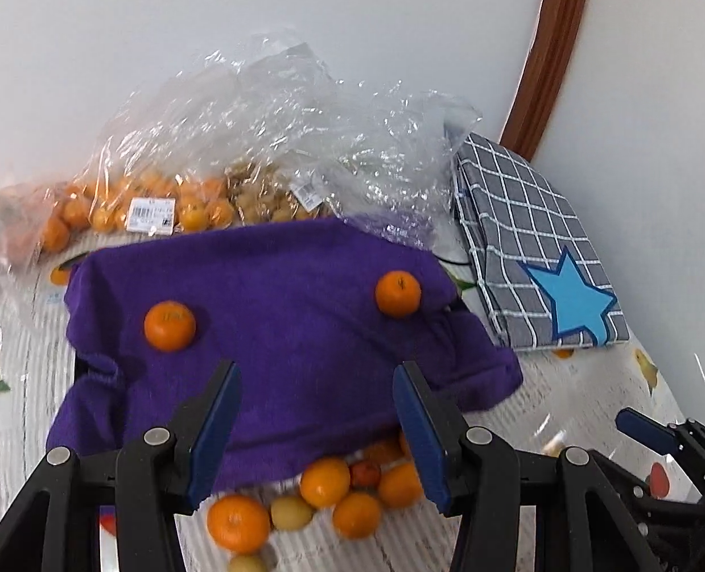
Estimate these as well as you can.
Which is further into the scene, the spot at pixel [254, 69] or the spot at pixel [111, 465]?
The spot at pixel [254, 69]
Give the depth of the spot at pixel [170, 63] relative to the camera. A rough figure will do.
Roughly 31 cm
If you stretched a string from the spot at pixel [64, 457] straight to the spot at pixel [421, 72], how long would it be? A rough figure will do.
Roughly 58 cm
Which is nearer to the camera, would you say: the spot at pixel [421, 273] or the spot at pixel [421, 72]?
The spot at pixel [421, 273]
The spot at pixel [170, 63] to the spot at pixel [254, 69], how far? A rough figure will do.
Roughly 10 cm
Verify: the spot at pixel [555, 159] has smaller depth from the camera than the spot at pixel [64, 457].
No
